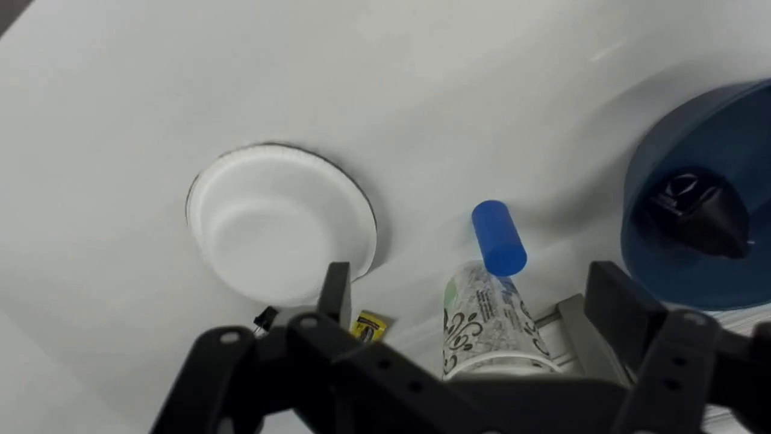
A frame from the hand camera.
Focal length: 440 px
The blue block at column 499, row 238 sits 306 millimetres from the camera.
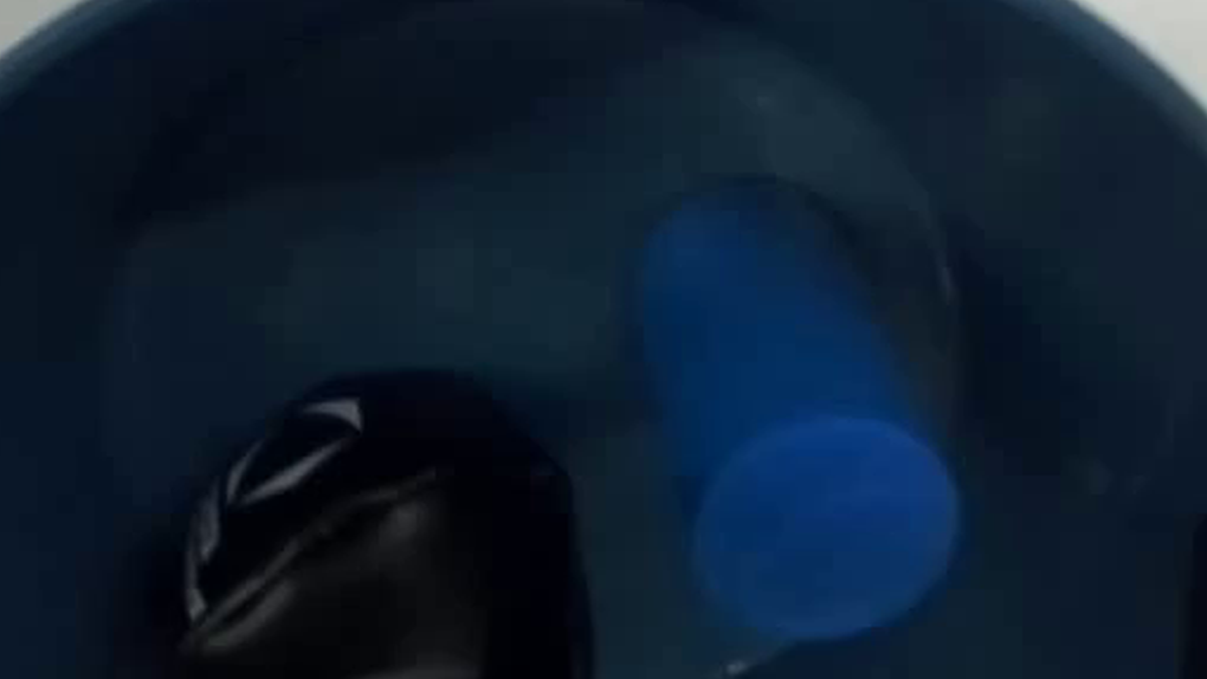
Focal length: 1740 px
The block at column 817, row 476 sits 189 millimetres from the camera.
